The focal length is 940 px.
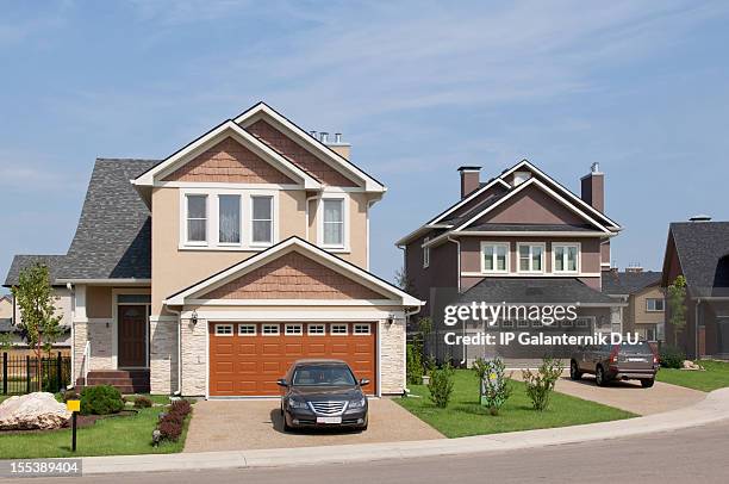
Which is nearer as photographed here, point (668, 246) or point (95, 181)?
point (95, 181)

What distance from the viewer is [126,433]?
2070cm

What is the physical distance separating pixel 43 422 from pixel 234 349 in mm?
7932

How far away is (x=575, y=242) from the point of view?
44.7 meters

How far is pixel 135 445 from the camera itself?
19.1m

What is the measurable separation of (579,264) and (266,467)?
30355mm

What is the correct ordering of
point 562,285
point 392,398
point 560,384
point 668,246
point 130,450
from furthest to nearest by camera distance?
1. point 668,246
2. point 562,285
3. point 560,384
4. point 392,398
5. point 130,450

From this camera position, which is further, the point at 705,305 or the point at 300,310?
the point at 705,305

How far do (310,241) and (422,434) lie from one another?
11.3 m

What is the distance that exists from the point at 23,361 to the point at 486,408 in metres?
28.5

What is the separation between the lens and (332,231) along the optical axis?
105 ft

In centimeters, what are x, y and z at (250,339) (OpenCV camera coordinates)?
(-341, 291, 2809)

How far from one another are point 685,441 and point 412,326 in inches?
1094

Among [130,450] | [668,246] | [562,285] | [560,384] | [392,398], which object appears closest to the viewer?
[130,450]

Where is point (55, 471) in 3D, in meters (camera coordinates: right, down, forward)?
(-5.38, 3.99, 16.31)

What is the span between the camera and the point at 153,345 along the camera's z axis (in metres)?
28.8

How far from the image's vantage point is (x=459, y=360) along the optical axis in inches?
1670

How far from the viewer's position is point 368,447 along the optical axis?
62.3 ft

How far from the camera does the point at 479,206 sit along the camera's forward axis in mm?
47656

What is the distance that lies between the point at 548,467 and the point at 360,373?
1280cm

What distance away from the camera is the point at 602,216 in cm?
4481

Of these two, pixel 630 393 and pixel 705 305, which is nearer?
pixel 630 393

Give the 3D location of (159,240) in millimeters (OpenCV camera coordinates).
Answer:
(-6389, -56, 29141)
